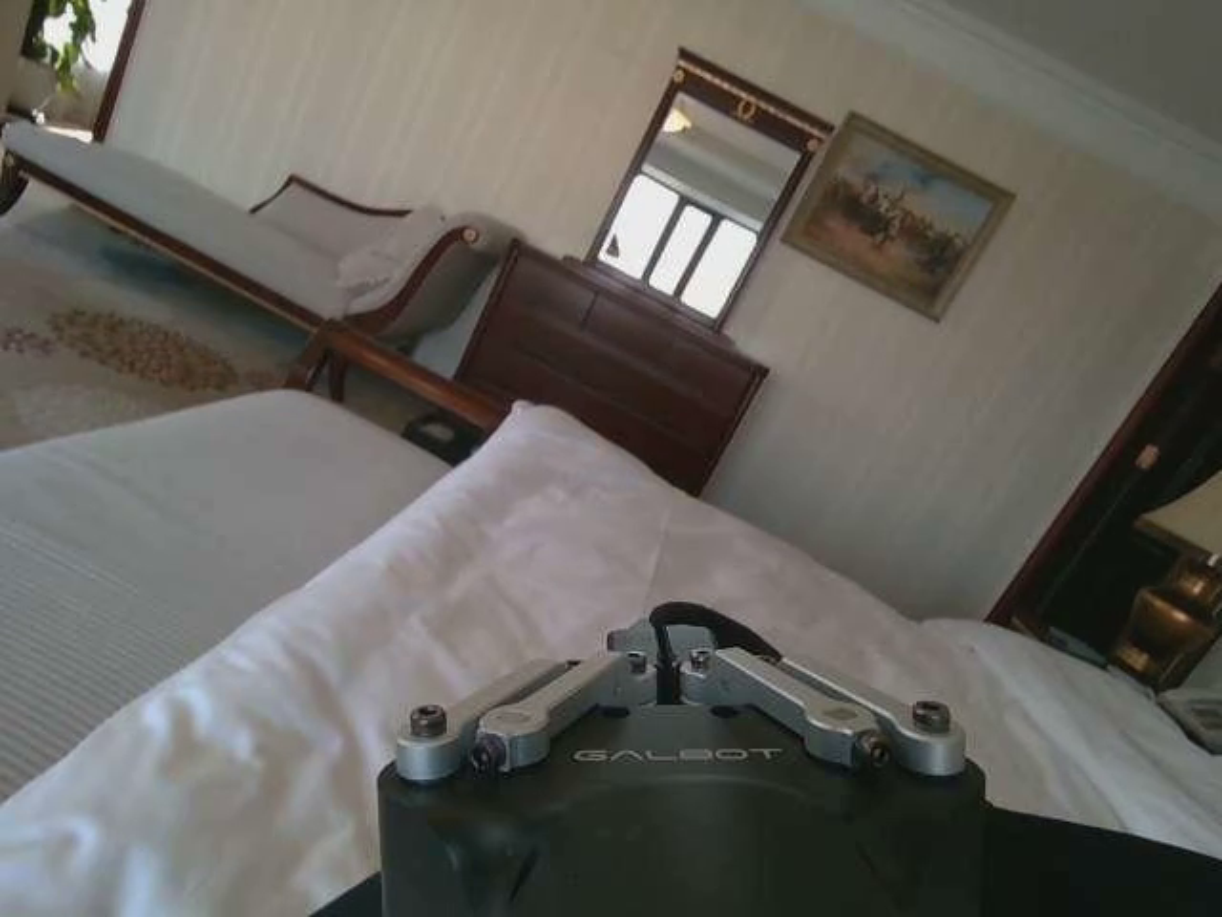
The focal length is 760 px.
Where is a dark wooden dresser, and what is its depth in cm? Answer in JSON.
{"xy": [562, 339], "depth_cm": 298.2}
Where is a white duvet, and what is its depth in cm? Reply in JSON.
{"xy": [218, 797], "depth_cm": 41.3}
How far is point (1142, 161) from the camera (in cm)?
304.3
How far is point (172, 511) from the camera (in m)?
0.94
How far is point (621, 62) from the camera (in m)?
3.15
